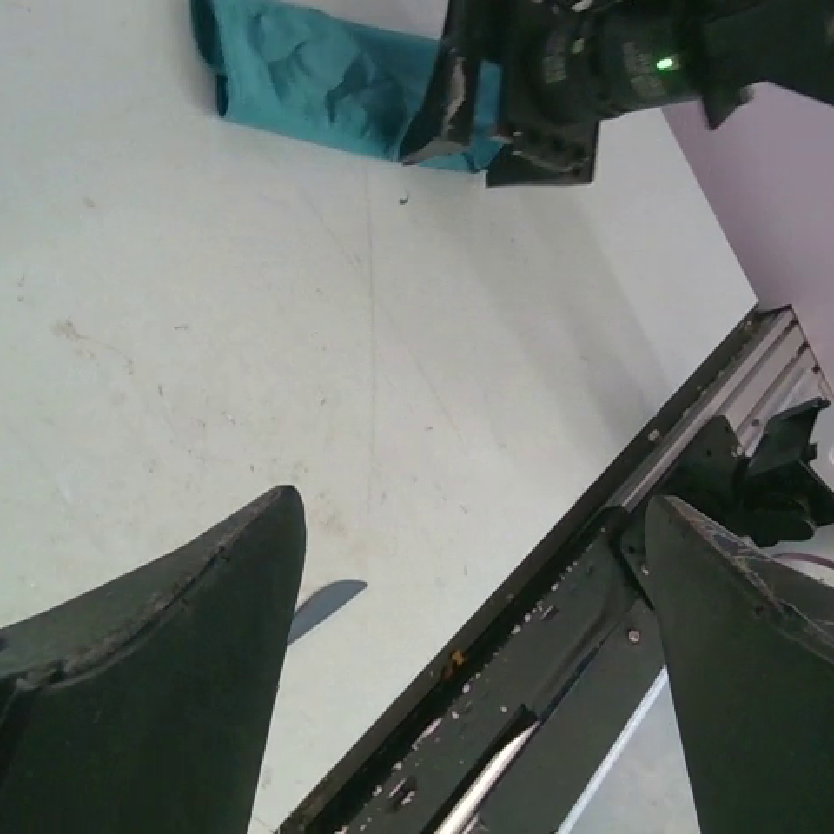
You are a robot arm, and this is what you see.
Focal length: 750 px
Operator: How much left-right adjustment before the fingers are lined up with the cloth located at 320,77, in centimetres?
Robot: Left: 9.7 centimetres.
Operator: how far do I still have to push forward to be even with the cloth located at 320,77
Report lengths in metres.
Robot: 0.379 metres.
